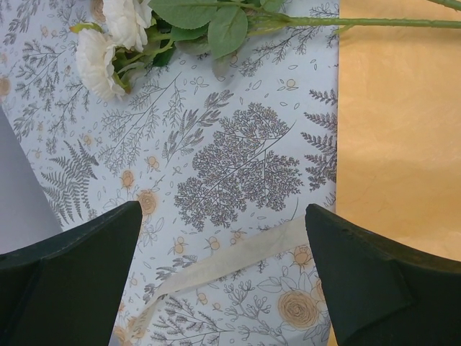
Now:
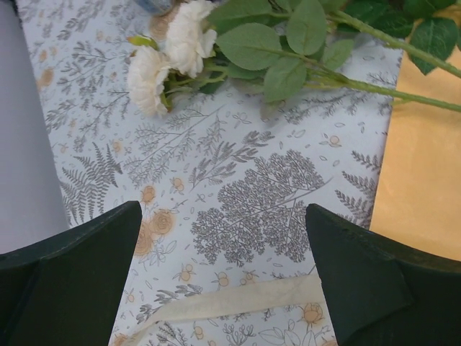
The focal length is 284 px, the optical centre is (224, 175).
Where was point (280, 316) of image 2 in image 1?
[273, 265]
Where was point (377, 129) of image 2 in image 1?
[329, 62]
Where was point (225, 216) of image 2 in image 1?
[203, 183]
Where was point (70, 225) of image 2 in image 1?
[62, 226]
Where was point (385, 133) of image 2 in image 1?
[336, 65]
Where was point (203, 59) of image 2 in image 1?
[145, 29]
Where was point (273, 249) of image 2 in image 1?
[254, 204]
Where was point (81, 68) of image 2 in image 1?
[34, 69]
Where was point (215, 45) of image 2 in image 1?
[153, 12]
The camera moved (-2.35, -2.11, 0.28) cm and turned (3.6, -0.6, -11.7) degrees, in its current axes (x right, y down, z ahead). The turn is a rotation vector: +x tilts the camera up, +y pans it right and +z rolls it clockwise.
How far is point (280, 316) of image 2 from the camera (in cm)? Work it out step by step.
Match in image 1: (273, 265)
Lens distortion: small
With the camera's turn undone = (273, 265) rotated by (-3.6, 0.6, 11.7) degrees = (256, 294)
Parallax in x = 256 - 280 = -24 px
Pixels from centre = 256 - 224 = 32 px
Depth = (focal length · move right - pixels from centre · move ahead) / parallax = (284 · (-2.35) - 32 · 0.28) / (-24) = (-667.4 - 8.96) / (-24) = -676.36 / (-24) = 28.2 cm
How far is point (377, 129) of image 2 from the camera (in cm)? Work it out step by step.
Match in image 1: (329, 62)
Lens distortion: small
With the camera's turn undone = (329, 62) rotated by (-3.6, 0.6, 11.7) degrees = (349, 105)
Parallax in x = 349 - 377 = -28 px
Pixels from centre = 349 - 224 = 125 px
Depth = (focal length · move right - pixels from centre · move ahead) / parallax = (284 · (-2.35) - 125 · 0.28) / (-28) = (-667.4 - 35) / (-28) = -702.4 / (-28) = 25.1 cm
